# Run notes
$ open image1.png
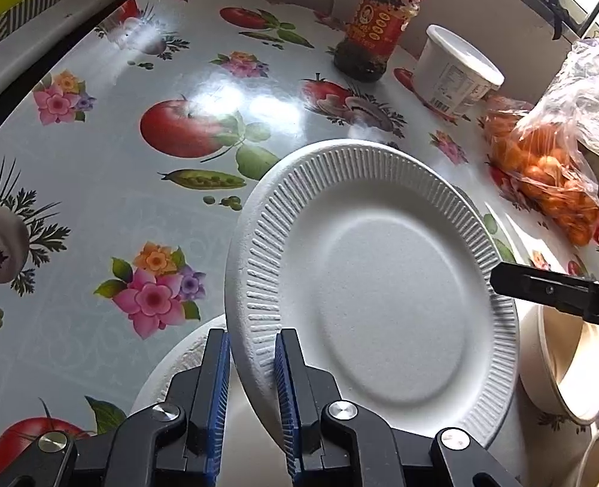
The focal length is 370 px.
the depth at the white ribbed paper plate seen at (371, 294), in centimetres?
15.8 cm
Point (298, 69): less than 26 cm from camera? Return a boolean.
false
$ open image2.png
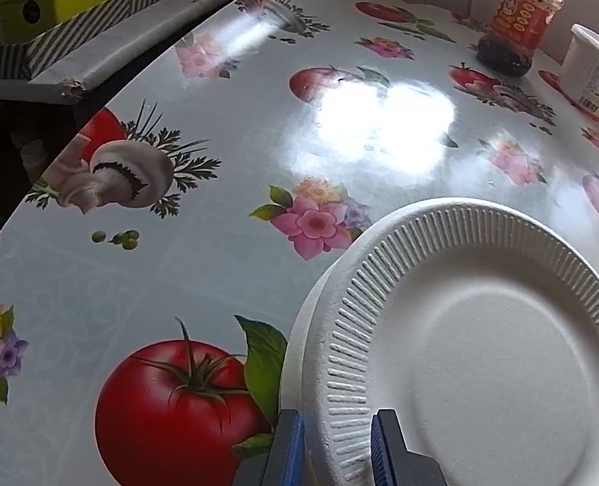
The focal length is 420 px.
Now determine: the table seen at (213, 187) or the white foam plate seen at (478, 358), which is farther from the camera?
the table
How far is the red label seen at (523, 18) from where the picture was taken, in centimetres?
35.3 cm
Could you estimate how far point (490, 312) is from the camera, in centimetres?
15.6 cm
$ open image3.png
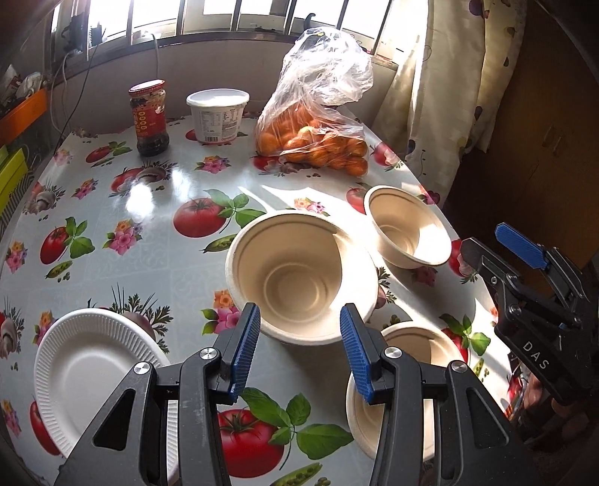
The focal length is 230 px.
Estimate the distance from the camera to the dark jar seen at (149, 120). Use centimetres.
27.8 cm
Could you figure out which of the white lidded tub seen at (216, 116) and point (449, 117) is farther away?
point (449, 117)
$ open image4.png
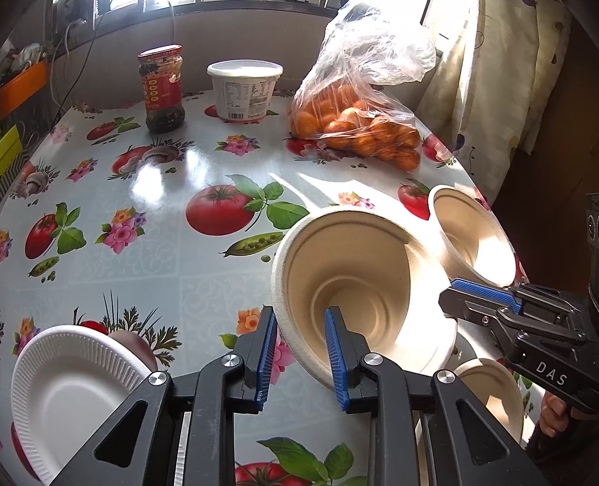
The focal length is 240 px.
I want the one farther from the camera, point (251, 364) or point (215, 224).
point (215, 224)
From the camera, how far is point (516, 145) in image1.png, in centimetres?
39.9 cm
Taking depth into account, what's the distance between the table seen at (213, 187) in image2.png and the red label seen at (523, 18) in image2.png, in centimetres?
37.5 cm
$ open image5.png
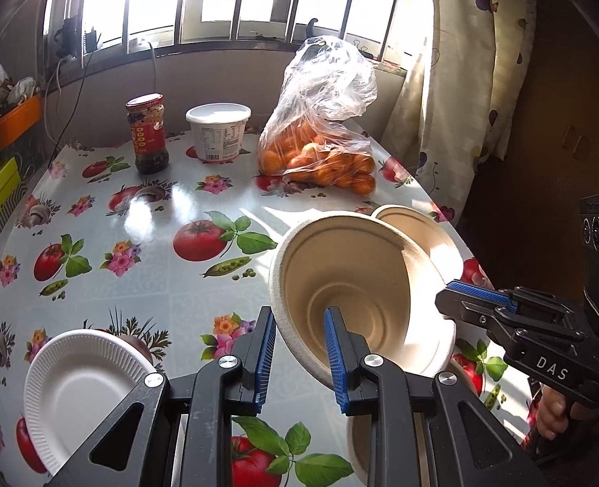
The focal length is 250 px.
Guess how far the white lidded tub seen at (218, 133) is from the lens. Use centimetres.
37.0 cm
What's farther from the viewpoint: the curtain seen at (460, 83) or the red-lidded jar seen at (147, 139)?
the curtain
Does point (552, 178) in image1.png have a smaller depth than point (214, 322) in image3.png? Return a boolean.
false
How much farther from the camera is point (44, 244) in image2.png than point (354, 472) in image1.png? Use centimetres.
11.9 cm
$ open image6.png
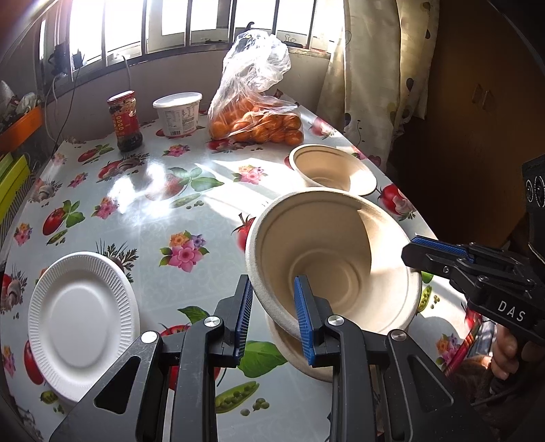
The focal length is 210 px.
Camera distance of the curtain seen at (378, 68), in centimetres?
39.2 cm
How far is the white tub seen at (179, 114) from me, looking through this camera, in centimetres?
37.7 cm
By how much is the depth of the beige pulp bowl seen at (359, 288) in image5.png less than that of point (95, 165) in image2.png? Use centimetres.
3.2 cm
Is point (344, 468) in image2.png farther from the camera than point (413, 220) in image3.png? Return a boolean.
false
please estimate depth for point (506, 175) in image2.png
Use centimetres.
26.8 cm
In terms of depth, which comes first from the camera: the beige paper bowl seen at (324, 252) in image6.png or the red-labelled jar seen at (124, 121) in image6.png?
the beige paper bowl
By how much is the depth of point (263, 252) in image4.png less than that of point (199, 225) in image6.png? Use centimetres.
4.9 cm
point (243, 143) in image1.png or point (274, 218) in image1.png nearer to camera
point (274, 218) in image1.png
